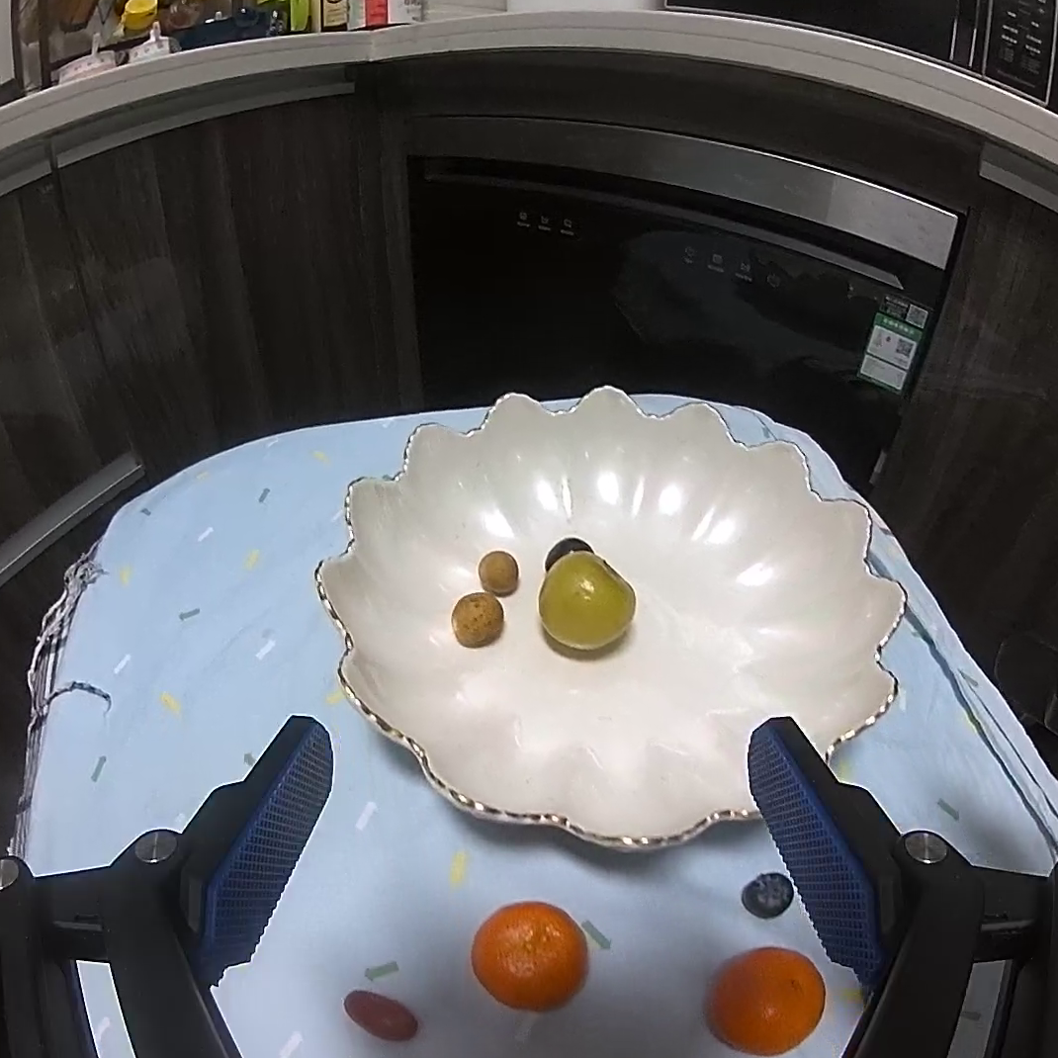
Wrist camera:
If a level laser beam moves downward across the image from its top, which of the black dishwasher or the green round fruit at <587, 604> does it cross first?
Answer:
the black dishwasher
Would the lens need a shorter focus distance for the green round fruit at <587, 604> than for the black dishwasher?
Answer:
yes
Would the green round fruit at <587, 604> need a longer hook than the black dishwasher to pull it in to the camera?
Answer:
no
